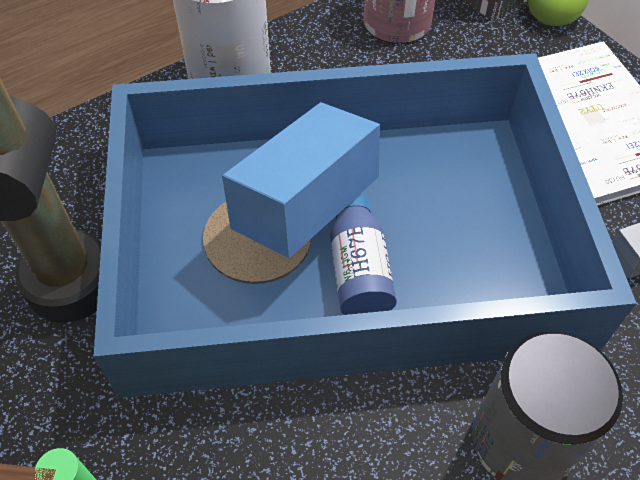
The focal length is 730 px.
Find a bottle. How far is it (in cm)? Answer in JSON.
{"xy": [361, 261], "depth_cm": 56.8}
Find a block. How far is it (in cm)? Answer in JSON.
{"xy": [302, 178], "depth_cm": 54.1}
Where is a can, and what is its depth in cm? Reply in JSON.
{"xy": [546, 408], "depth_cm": 43.6}
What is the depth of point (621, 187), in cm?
65.1
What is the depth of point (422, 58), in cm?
76.5
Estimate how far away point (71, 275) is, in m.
0.564
